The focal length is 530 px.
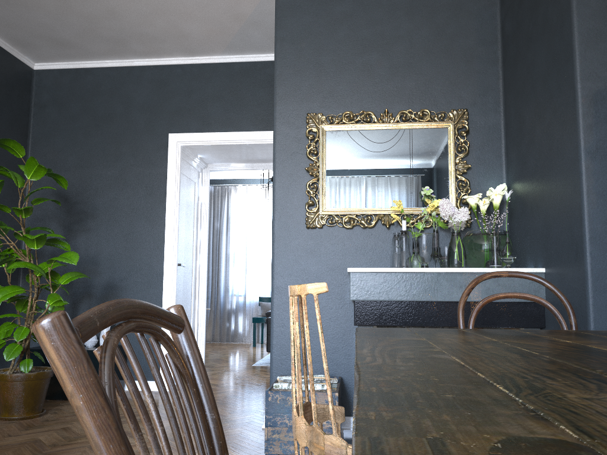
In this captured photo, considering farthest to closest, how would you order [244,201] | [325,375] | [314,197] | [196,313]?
[244,201], [196,313], [314,197], [325,375]

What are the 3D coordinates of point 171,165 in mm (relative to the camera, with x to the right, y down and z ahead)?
(-1192, -633, 4729)

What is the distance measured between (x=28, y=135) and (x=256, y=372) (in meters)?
3.24

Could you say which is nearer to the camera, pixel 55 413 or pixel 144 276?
pixel 55 413

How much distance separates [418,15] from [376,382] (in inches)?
134

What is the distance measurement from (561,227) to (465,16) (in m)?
1.76

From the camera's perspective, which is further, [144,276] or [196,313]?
[196,313]

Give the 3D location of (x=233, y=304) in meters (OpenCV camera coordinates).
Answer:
(-1.23, 1.20, 9.20)

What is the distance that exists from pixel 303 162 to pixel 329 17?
3.33 feet

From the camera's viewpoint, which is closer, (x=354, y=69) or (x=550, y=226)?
(x=550, y=226)

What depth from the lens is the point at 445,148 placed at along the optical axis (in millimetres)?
3371

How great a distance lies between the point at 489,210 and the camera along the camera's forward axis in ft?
10.9

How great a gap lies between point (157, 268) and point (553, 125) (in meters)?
3.39

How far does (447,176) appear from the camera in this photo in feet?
11.0

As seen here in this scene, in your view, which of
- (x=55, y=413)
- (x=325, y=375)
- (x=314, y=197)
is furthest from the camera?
(x=55, y=413)

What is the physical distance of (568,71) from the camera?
2.36 metres

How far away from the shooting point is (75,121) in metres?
4.91

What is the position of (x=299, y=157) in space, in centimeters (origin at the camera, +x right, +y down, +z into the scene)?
(-3, -52, 348)

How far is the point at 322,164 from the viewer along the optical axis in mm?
3430

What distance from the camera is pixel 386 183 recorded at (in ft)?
11.1

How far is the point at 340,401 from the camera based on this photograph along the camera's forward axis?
10.1 ft

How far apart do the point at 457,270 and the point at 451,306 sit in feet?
0.62

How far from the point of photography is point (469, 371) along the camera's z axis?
28.0 inches
